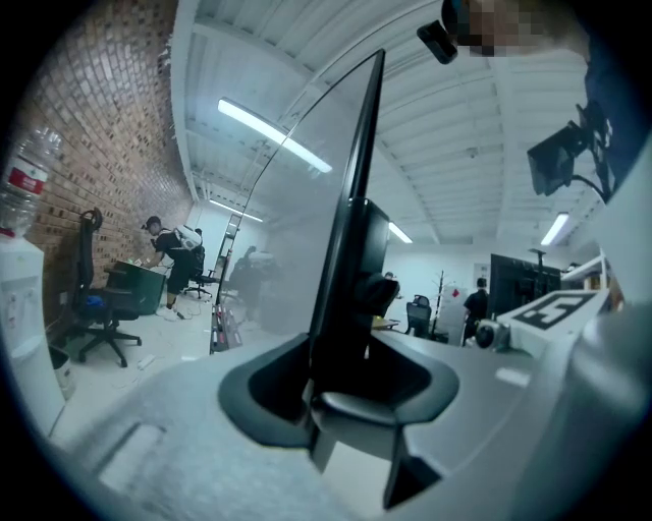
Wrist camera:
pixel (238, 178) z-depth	2.54 meters
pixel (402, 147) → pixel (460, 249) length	2.54 meters
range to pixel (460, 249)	2.63 meters
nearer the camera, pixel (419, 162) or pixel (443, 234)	Pixel (419, 162)
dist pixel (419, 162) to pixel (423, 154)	0.13 meters
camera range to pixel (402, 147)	1.35 meters
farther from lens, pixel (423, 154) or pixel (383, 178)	Pixel (383, 178)
